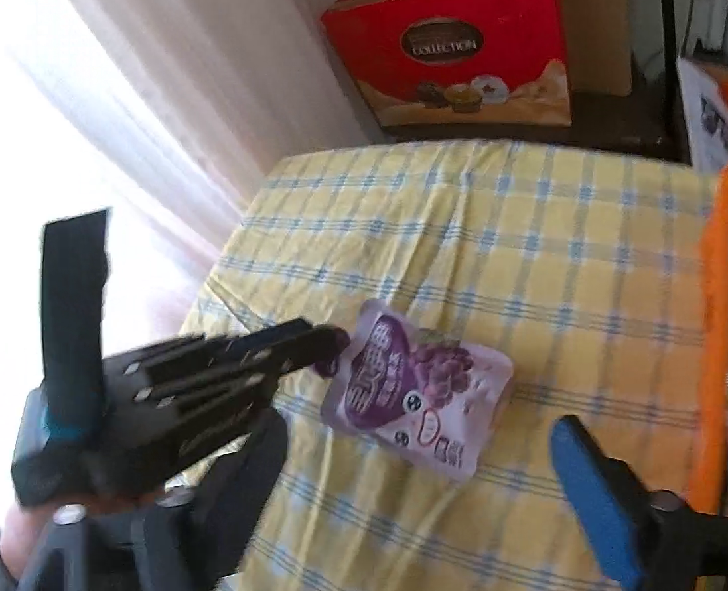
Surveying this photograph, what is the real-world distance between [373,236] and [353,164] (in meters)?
0.10

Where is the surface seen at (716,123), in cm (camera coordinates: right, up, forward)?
(45.1, 23.6, 34.5)

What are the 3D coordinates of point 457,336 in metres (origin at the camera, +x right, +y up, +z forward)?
(0.056, -0.025, 0.238)

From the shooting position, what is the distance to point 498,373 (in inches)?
7.50

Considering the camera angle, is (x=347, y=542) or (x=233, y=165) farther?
(x=233, y=165)

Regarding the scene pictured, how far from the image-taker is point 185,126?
35.3 cm

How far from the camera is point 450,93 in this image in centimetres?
52.6

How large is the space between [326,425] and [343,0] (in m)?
0.57

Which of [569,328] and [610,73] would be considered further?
[610,73]

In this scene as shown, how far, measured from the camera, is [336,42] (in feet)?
1.64

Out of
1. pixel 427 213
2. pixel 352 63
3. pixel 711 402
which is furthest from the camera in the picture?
pixel 352 63

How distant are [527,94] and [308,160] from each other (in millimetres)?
318

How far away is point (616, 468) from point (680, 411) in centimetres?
13.2

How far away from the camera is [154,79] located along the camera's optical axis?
0.31m

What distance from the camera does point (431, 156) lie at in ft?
1.06

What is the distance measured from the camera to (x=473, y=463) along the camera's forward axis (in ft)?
0.56

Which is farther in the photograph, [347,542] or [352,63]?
[352,63]

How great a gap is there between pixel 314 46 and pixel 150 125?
0.791 feet

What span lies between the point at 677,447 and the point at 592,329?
82 millimetres

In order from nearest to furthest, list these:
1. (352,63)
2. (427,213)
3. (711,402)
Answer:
1. (711,402)
2. (427,213)
3. (352,63)

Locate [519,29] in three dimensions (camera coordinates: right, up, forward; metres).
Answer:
(0.178, 0.331, 0.394)

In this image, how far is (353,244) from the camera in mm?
316

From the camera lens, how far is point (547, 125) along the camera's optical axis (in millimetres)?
513
